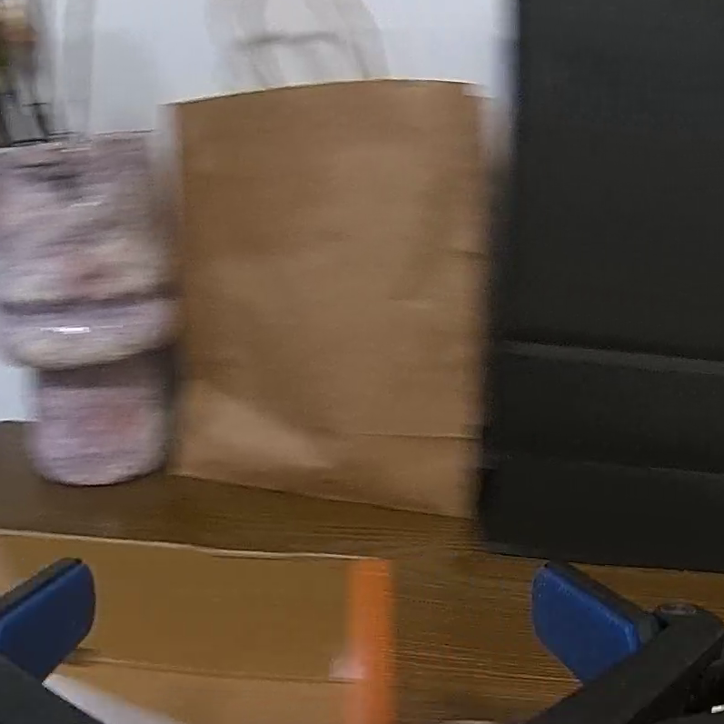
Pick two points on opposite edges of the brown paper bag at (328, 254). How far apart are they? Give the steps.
Real size ≈ 26.6 cm
Edges: (323, 497), (333, 82)
Size in pixels = sqrt((333 - 323)^2 + (497 - 82)^2) = 415 px
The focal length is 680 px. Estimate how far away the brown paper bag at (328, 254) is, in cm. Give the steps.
Depth = focal length * real size / size in pixels = 680 * 26.6 / 415 = 43.6 cm
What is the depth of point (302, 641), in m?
0.285
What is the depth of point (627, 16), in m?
0.272
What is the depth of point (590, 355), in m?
0.336
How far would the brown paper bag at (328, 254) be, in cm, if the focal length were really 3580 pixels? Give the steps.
Depth = focal length * real size / size in pixels = 3580 * 26.6 / 415 = 229.5 cm
